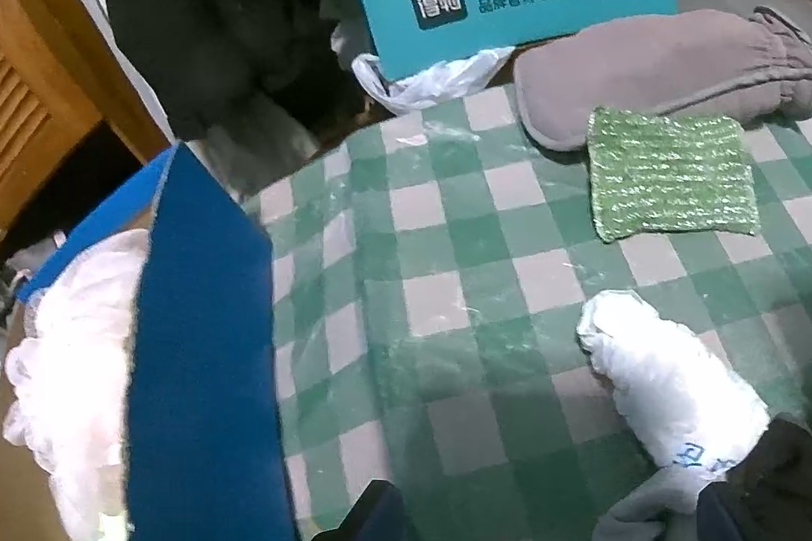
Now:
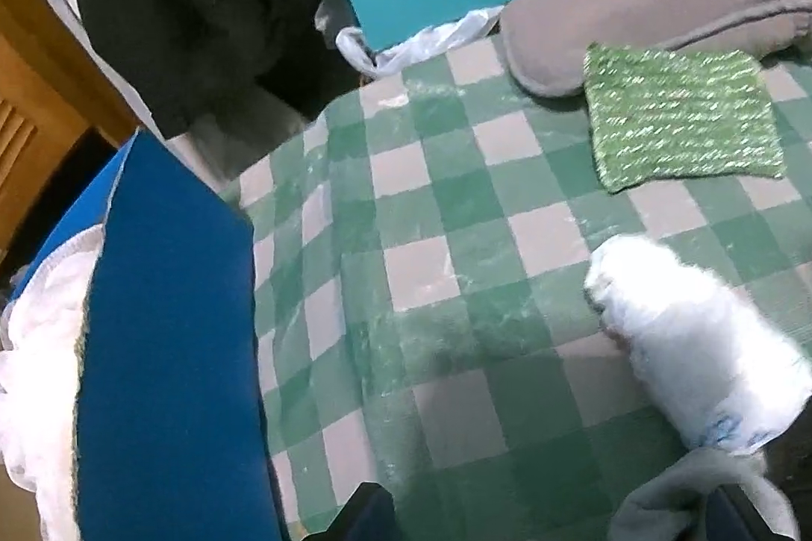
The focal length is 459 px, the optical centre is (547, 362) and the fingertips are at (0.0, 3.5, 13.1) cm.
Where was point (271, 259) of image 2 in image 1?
[291, 276]
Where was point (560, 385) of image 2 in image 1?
[555, 408]
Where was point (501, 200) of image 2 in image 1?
[509, 243]
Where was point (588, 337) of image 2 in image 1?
[580, 368]
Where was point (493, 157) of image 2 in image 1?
[503, 203]
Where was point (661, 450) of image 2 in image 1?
[639, 468]
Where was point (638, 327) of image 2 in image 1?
[621, 370]
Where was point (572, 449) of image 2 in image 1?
[563, 462]
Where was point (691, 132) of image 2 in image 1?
[678, 191]
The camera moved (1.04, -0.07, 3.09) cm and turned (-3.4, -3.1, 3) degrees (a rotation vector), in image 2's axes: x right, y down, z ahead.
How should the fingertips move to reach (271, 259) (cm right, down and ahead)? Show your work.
Match in image 1: (291, 276)
Lens distortion: too large to triangulate
Depth ~ 23.2 cm
Right of the camera ~ -16.5 cm
Down from the camera ~ -6.2 cm
From the fingertips = (right, down, depth) - fingertips = (-16.5, -6.2, 23.2) - (0.0, 3.5, 13.1) = (-16.5, -9.7, 10.1) cm
Would the fingertips close on that exact spot? no
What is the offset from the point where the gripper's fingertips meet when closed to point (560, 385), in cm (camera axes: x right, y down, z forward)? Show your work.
Match in image 1: (555, 408)
Lens distortion: small
With the camera's turn undone = (555, 408) rotated by (3.4, 3.1, -3) degrees = (581, 380)
Parallax in x = 581 - 560 = 21 px
Pixels from centre = 581 - 547 = 34 px
Depth = (focal length * move right - pixels from centre * move ahead) / parallax = (459 * 1.04 - 34 * 3.09) / 21 = (477.36 - 105.06) / 21 = 372.3 / 21 = 17.7 cm
Right of the camera = (x - centre x) * depth / focal length = (560 - 547) * 17.7 / 459 = 0.5 cm
Down from the camera = (y - centre y) * depth / focal length = (385 - 362) * 17.7 / 459 = 0.9 cm
From the fingertips = (right, down, depth) - fingertips = (0.5, 0.9, 17.7) - (0.0, 3.5, 13.1) = (0.5, -2.6, 4.6) cm
Would the fingertips close on that exact spot? no
